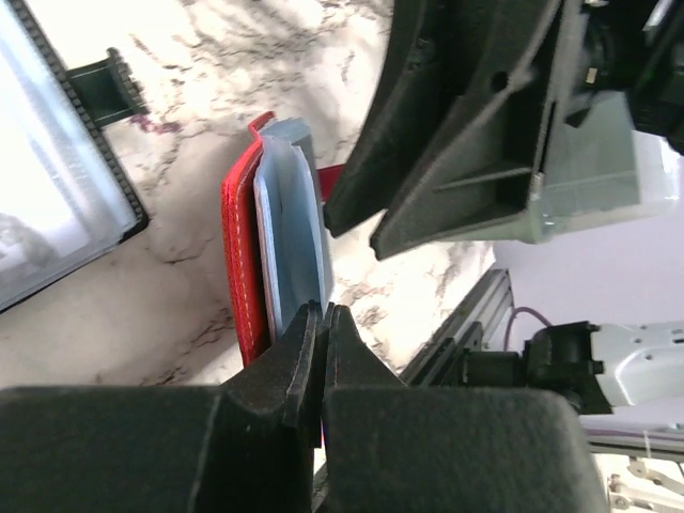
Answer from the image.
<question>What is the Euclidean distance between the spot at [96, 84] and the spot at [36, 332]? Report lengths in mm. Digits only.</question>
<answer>92</answer>
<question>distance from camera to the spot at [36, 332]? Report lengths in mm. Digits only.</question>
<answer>138</answer>
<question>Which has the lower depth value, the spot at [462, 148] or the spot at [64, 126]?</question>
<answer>spot at [64, 126]</answer>
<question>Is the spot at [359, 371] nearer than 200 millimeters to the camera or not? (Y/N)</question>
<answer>Y</answer>
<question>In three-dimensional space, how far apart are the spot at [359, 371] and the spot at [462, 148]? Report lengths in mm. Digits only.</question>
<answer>115</answer>
